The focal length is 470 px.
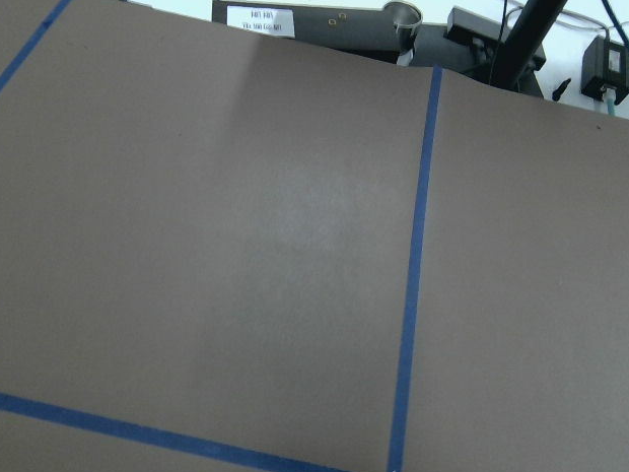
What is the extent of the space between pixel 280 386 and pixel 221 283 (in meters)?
0.089

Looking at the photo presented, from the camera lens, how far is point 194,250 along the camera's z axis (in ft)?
1.220

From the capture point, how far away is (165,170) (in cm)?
40.4

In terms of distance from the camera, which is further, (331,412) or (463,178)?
(463,178)

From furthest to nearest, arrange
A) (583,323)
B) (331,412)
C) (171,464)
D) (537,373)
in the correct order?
(583,323) > (537,373) > (331,412) > (171,464)

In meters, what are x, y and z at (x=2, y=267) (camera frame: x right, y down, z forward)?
(-0.231, 0.023, 0.346)

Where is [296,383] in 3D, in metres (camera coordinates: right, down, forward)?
(-0.013, 0.104, 0.333)

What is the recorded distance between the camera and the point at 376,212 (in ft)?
1.349

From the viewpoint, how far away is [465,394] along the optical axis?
0.345m

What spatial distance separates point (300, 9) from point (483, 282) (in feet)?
1.220

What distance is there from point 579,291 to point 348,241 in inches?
7.92

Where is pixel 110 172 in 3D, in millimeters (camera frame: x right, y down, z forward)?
(-173, -54, 396)

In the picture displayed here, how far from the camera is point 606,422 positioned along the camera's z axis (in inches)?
13.70

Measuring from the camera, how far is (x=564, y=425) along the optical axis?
1.126 ft

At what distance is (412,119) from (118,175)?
0.923ft

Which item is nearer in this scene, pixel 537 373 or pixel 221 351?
pixel 221 351

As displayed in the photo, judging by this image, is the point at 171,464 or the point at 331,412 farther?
the point at 331,412

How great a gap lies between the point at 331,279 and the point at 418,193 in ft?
0.398

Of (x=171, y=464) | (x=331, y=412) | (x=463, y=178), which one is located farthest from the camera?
(x=463, y=178)

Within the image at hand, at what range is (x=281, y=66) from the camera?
0.481 meters

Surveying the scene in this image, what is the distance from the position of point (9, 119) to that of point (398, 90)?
365mm

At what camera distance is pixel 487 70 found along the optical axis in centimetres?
56.8

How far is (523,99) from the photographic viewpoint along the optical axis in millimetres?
503
